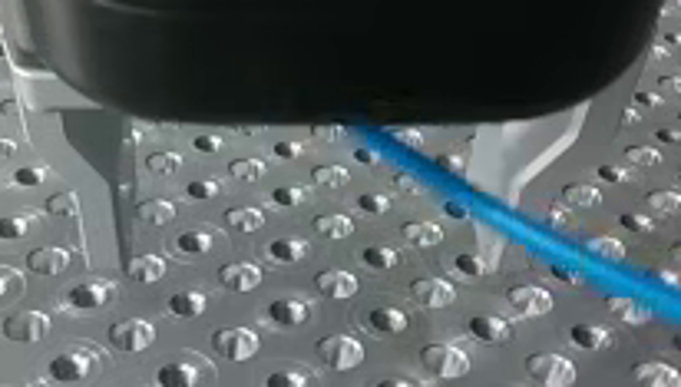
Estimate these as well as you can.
Prompt: How far into the scene is the spot at pixel (299, 226), counting from the camera? Answer in cm.
Response: 22.3 cm

Prompt: What depth does the camera see the spot at pixel (408, 289) at? Answer in cm.
Response: 21.0 cm

Prompt: What's nearer the camera in this picture, the spot at pixel (358, 147) or the spot at pixel (299, 292)?
Response: the spot at pixel (299, 292)

Prompt: What depth does the camera see the spot at pixel (249, 176) at? Answer in cm.
Response: 23.7 cm

Prompt: Please tell me the depth of the spot at pixel (74, 223) as seen from the camera. Answer in cm.
Response: 21.4 cm

Prompt: Please compute the straight-line distance between the spot at pixel (358, 147) and the spot at pixel (408, 289). Answer in cm.
Response: 5.4 cm

